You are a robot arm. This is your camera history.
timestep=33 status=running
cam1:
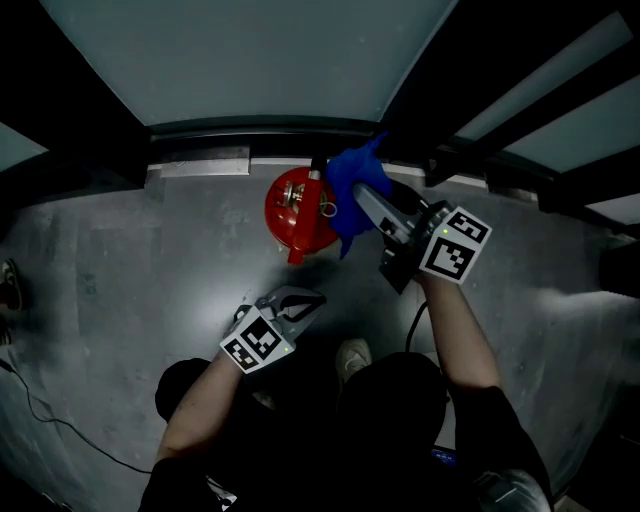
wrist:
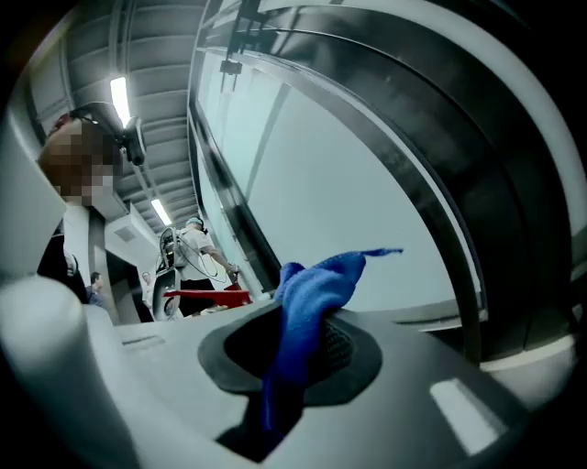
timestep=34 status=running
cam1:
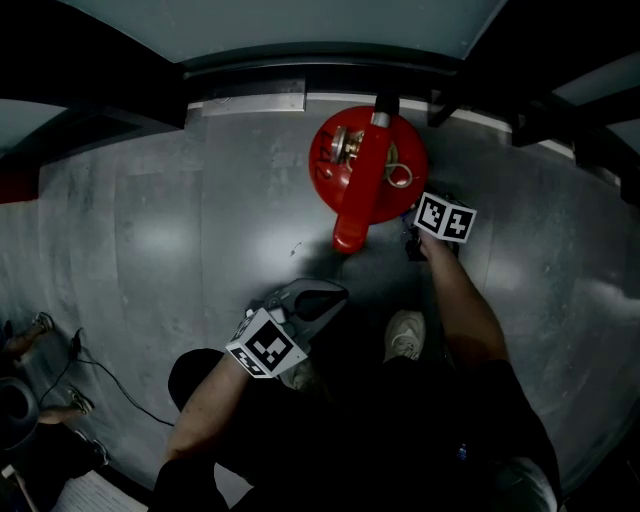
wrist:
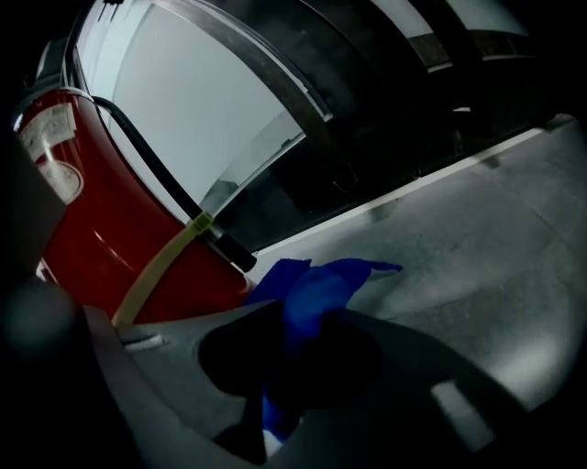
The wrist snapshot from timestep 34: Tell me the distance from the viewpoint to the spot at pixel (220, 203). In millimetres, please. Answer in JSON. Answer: {"estimate_mm": 354}
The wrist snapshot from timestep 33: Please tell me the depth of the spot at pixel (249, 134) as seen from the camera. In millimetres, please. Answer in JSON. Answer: {"estimate_mm": 472}
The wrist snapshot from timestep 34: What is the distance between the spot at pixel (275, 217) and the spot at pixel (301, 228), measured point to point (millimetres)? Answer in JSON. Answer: {"estimate_mm": 66}
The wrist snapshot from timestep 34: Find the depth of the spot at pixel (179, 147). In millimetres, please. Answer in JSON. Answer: {"estimate_mm": 258}
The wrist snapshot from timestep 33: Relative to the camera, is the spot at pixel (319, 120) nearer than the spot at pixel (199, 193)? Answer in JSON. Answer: {"estimate": true}
